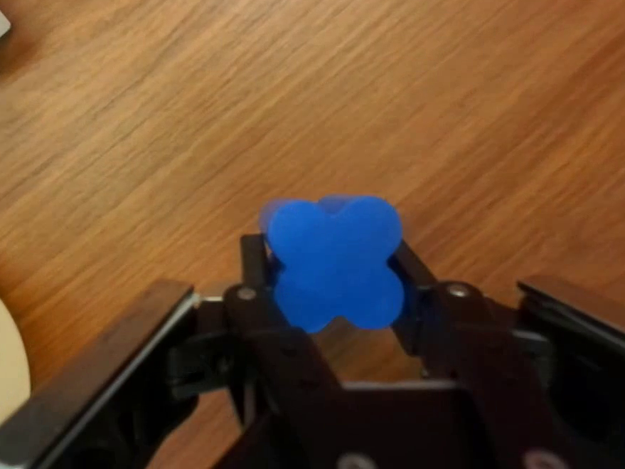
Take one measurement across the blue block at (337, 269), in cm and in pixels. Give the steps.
Physical size ≈ 3.6 cm
Opposite edges: (331, 195), (341, 317)
Size in pixels = √((341 - 331)² + (317 - 195)²) = 122 px
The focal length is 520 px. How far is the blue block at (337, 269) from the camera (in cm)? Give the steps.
Depth = focal length · physical size / size in pixels = 520 · 3.6 / 122 = 15.3 cm
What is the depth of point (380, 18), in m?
0.203
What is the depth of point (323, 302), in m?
0.146
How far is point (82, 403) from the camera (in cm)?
8.9
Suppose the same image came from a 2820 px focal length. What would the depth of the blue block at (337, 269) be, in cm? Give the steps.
Depth = focal length · physical size / size in pixels = 2820 · 3.6 / 122 = 83.2 cm
